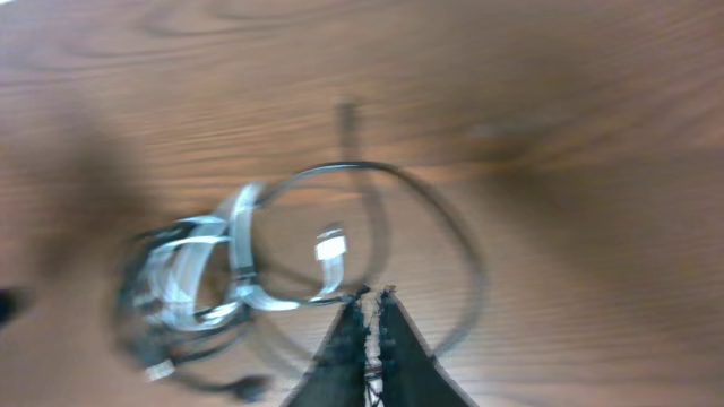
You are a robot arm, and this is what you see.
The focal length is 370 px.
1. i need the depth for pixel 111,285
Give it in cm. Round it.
roughly 36 cm
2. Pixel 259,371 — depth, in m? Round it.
roughly 0.31 m
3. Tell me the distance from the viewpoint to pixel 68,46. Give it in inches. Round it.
roughly 18 in
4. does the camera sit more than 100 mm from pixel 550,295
yes
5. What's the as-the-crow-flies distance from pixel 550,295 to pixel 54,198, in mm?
roughly 503 mm
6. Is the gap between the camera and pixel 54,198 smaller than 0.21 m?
no
